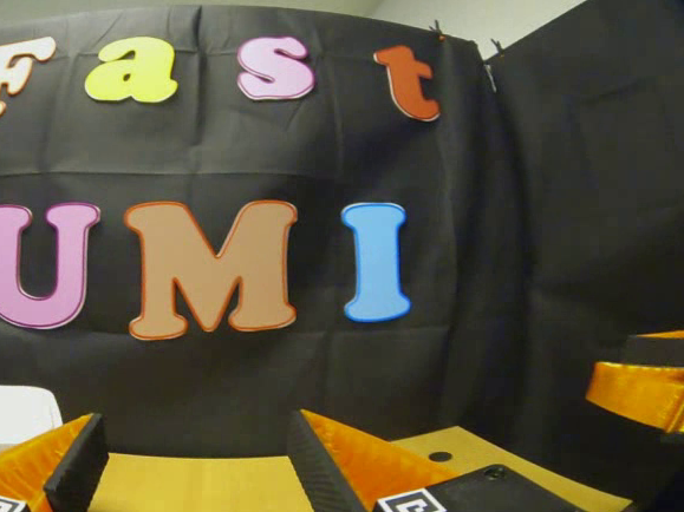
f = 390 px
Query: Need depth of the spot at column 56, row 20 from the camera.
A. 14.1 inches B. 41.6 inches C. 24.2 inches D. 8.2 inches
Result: C. 24.2 inches
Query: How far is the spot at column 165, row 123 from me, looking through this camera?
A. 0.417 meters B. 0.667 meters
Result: B. 0.667 meters
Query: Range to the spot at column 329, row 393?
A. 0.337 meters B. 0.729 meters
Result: B. 0.729 meters
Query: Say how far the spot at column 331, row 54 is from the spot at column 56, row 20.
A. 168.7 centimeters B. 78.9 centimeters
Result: B. 78.9 centimeters
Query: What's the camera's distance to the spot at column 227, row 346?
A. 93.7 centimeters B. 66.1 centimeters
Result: B. 66.1 centimeters
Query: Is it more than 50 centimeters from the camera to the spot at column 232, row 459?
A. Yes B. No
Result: A. Yes
